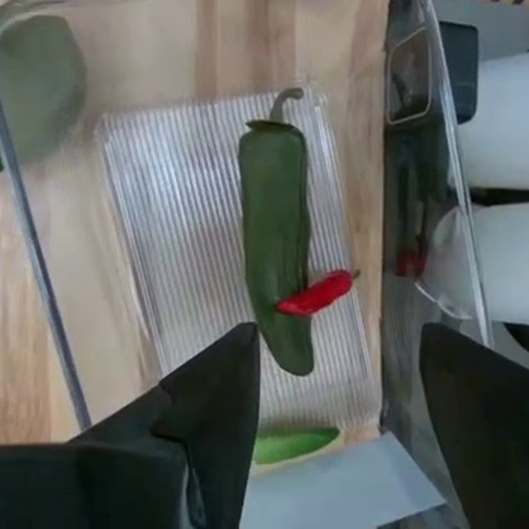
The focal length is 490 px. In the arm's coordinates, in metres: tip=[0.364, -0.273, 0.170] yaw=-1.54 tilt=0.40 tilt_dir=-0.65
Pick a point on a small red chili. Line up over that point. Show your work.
Small red chili: at (314, 293)
Spot straight below the gripper: (244, 291)
Error right in the picture ~ 0.035 m
Error up in the picture ~ -0.001 m
Picture right, in the arm's axes = (cos(yaw), sin(yaw)) = (cos(-1.54), sin(-1.54)) = (0.031, -1.000)
Picture up, in the arm's axes = (-sin(yaw), cos(yaw)) = (1.000, 0.031)
Move = error right * picture right + error up * picture up = 0.035 * (0.031, -1.000) + (-0.001) * (1.000, 0.031) = (0.000, -0.035) m
Goal = tip + move = (0.364, -0.273) + (0.000, -0.035) = (0.364, -0.308) m
Distance to move = sqrt(0.000**2 + (-0.035)**2) = 0.035 m
Lined up to begin with (within 0.02 m)? 0.035 >= 0.02, so no
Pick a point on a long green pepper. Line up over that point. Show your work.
Long green pepper: at (272, 245)
Spot straight below the gripper: (244, 291)
Error right in the picture ~ 0.013 m
Error up in the picture ~ 0.024 m
Picture right, in the arm's axes = (cos(yaw), sin(yaw)) = (cos(-1.54), sin(-1.54)) = (0.031, -1.000)
Picture up, in the arm's axes = (-sin(yaw), cos(yaw)) = (1.000, 0.031)
Move = error right * picture right + error up * picture up = 0.013 * (0.031, -1.000) + 0.024 * (1.000, 0.031) = (0.024, -0.012) m
Goal = tip + move = (0.364, -0.273) + (0.024, -0.012) = (0.388, -0.285) m
Distance to move = sqrt(0.024**2 + (-0.012)**2) = 0.027 m
Lined up to begin with (within 0.02 m)? 0.027 >= 0.02, so no
